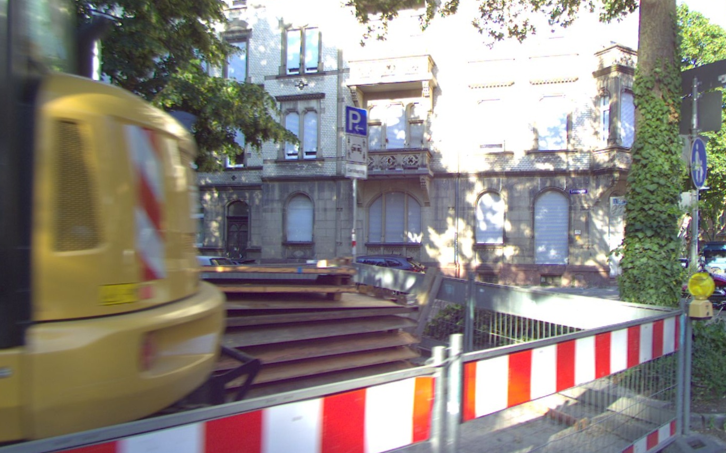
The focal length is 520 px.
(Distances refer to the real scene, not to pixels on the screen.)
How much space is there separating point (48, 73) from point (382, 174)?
807 inches

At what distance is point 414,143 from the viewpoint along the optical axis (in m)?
22.3

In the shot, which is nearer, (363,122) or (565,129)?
(363,122)

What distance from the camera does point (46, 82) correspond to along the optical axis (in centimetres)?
167

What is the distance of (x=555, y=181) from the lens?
2024 cm

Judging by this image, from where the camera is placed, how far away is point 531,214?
20502mm

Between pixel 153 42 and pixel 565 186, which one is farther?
pixel 565 186

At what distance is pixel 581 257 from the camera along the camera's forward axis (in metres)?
19.8

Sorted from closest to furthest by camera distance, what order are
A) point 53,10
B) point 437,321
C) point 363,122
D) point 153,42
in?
point 53,10 < point 153,42 < point 437,321 < point 363,122

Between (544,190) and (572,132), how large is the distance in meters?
2.40

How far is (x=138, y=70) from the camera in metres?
2.25

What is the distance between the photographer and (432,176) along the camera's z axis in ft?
71.4

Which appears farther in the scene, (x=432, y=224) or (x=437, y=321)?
(x=432, y=224)

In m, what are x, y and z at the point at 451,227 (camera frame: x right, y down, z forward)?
(3.69, 0.04, 21.44)

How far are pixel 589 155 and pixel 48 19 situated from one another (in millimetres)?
20672

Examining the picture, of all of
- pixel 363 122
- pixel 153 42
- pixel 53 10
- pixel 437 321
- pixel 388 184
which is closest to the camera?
pixel 53 10

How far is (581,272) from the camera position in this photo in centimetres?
1970

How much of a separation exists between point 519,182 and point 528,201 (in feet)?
2.82

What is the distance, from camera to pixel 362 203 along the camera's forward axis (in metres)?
22.7

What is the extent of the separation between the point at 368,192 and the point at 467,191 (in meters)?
4.23

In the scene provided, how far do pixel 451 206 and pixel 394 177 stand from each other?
271 cm

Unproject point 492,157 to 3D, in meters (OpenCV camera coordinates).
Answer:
(5.34, -2.71, 21.09)

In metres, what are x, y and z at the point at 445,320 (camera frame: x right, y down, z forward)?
(1.21, 1.30, 7.46)
